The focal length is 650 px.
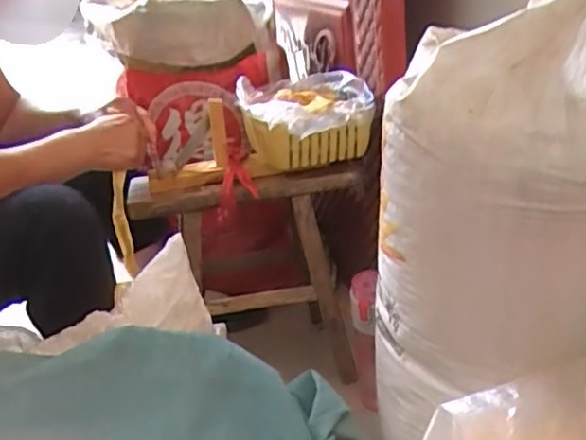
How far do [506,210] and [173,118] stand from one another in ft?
2.416

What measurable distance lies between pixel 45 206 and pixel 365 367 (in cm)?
62.2

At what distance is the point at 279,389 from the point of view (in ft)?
2.545

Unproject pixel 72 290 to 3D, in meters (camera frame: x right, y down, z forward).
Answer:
(-0.263, 0.084, 0.781)

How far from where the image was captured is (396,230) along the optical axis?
2.116ft

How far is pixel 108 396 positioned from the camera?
614mm

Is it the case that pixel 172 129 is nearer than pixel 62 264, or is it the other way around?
pixel 62 264

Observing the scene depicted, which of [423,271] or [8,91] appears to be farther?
[8,91]

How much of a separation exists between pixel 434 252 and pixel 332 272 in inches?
31.95

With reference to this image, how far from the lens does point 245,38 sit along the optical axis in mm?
1185

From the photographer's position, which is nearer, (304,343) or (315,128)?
(315,128)

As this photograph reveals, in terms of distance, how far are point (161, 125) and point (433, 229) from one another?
2.283 ft

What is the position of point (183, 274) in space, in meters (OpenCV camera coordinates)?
(-0.130, 0.065, 0.772)

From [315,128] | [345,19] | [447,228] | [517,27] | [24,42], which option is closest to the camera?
[517,27]

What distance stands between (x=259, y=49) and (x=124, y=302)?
55.6 centimetres

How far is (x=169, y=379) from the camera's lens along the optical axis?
66.4cm

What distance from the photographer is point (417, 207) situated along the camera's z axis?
601 millimetres

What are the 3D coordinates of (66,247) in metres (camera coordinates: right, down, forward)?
(-0.256, 0.031, 0.743)

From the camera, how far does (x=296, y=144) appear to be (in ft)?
3.053

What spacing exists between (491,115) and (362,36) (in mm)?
523

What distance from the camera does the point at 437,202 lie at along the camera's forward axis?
0.577 metres

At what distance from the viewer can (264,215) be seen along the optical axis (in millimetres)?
1231

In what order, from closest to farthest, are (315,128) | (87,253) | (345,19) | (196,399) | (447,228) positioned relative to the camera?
(447,228)
(196,399)
(87,253)
(315,128)
(345,19)
